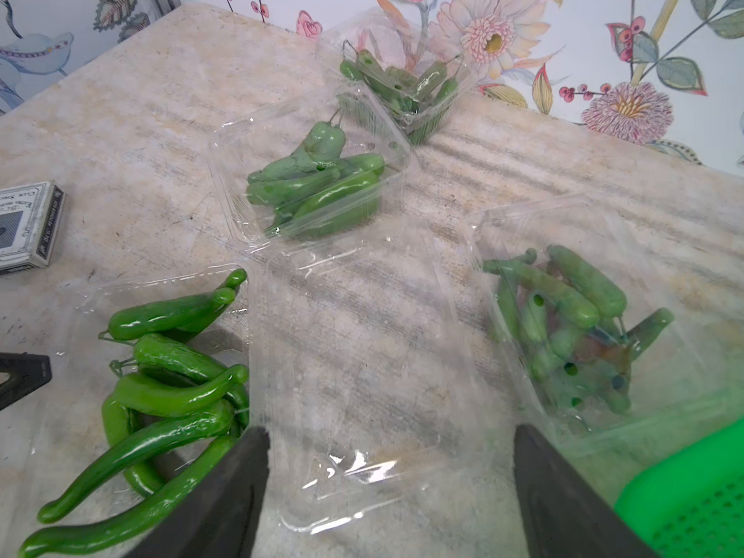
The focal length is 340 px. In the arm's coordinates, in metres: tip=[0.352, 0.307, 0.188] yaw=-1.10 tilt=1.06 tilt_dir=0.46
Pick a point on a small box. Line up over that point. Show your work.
Small box: pixel (7, 231)
Where the gripper would land: (386, 483)
Gap right in the picture ≈ -0.349 m
Gap up in the picture ≈ 0.176 m
Picture right, in the arm's axes = (cos(yaw), sin(yaw)) = (cos(-1.10), sin(-1.10)) = (0.454, -0.891)
Picture up, in the arm's axes = (-sin(yaw), cos(yaw)) = (0.891, 0.454)
Move = gap right * picture right + gap up * picture up = -0.349 * (0.454, -0.891) + 0.176 * (0.891, 0.454) = (-0.002, 0.391) m
New position = tip + move = (0.352, 0.307) + (-0.002, 0.391) = (0.350, 0.698) m
Distance to move = sqrt((-0.002)^2 + 0.391^2) = 0.391 m
Lined up before moving (within 0.02 m)? 0.391 >= 0.02, so no
